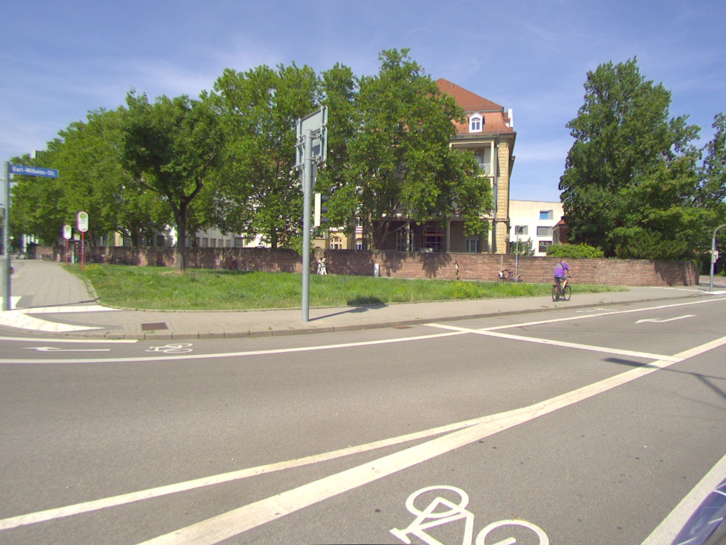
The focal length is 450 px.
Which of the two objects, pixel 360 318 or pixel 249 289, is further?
pixel 249 289

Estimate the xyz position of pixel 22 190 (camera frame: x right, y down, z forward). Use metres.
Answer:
(-40.45, -9.42, 53.71)

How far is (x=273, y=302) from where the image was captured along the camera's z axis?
13776 mm

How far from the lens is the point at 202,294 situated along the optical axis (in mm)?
14882

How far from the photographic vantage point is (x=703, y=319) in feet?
46.7

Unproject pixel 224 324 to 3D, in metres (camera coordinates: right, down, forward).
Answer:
(-3.21, 1.14, 10.46)

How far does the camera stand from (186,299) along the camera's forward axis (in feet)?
44.1

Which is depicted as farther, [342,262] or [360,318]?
[342,262]

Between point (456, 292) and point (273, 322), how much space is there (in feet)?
31.6

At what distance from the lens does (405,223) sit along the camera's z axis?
42362 millimetres

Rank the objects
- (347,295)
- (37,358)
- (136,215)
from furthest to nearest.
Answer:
1. (136,215)
2. (347,295)
3. (37,358)

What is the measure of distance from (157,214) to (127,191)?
11.5ft

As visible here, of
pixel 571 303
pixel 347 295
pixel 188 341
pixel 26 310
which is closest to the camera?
pixel 188 341

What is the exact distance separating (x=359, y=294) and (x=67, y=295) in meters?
9.36

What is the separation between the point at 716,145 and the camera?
134ft

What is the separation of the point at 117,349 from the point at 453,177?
37.3 m

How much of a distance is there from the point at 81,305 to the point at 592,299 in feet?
65.9

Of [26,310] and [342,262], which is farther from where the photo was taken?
[342,262]

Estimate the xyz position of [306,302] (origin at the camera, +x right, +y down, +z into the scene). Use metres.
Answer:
(-1.76, 0.89, 14.02)

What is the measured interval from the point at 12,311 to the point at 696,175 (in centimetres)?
4575

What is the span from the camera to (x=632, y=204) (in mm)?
41661

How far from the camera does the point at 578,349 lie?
28.5 ft

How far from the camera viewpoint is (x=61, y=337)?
880 cm
